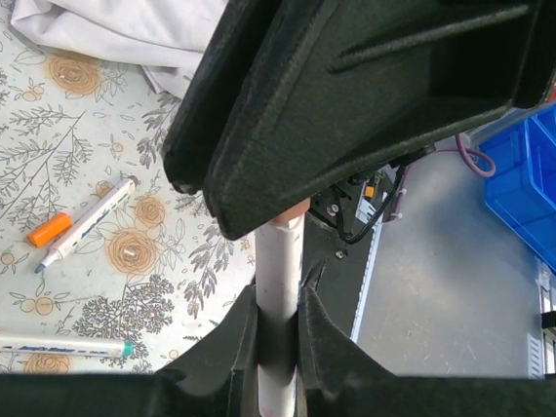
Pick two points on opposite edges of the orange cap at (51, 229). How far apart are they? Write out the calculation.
Physical size ≈ 3.4 cm
Opposite edges: (30, 244), (70, 216)
Size in pixels = √((70 - 30)² + (244 - 216)²) = 49 px
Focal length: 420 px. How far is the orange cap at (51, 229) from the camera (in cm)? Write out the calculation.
Distance from the camera = focal length · physical size / size in pixels = 420 · 3.4 / 49 = 29.1 cm
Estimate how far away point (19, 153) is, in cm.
32.3
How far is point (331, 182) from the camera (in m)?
0.093
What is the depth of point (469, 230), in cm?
67.3
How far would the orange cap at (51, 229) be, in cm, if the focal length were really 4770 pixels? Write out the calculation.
Distance from the camera = focal length · physical size / size in pixels = 4770 · 3.4 / 49 = 331.0 cm
